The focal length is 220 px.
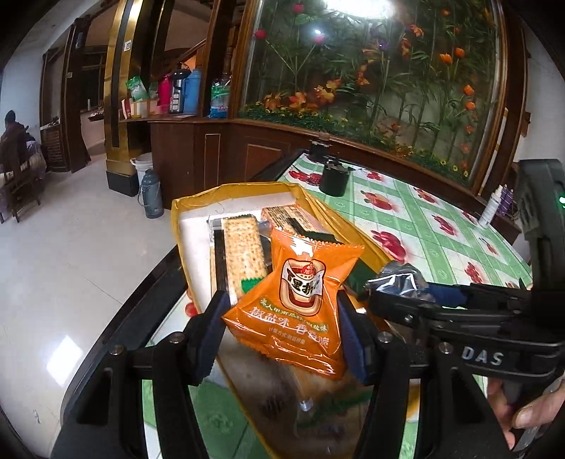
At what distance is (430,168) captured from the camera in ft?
3.778

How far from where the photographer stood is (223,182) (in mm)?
1527

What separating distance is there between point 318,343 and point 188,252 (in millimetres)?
173

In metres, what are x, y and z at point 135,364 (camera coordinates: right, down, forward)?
(-0.057, 0.050, 0.060)

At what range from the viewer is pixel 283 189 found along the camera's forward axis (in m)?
0.313

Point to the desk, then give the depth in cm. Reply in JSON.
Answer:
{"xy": [441, 226], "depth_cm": 43.5}

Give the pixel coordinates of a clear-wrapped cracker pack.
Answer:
[244, 254]

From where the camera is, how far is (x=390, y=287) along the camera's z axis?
0.148 m

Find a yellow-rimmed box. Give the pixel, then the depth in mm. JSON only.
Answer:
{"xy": [177, 212], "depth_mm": 227}

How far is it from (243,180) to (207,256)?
53.18 inches

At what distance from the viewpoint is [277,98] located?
118.2cm

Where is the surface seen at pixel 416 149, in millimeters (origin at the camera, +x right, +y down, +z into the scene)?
(896, -577, 1145)

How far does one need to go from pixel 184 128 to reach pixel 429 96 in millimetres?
1617

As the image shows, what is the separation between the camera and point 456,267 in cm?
30.4

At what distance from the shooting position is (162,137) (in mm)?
1256

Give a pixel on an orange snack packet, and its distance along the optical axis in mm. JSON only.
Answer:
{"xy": [297, 300], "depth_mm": 108}

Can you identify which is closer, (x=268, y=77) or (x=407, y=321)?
(x=407, y=321)

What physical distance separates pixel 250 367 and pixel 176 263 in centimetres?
13.9

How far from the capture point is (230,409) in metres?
0.118

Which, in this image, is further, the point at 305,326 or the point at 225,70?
the point at 225,70

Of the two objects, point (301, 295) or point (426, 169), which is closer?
point (301, 295)
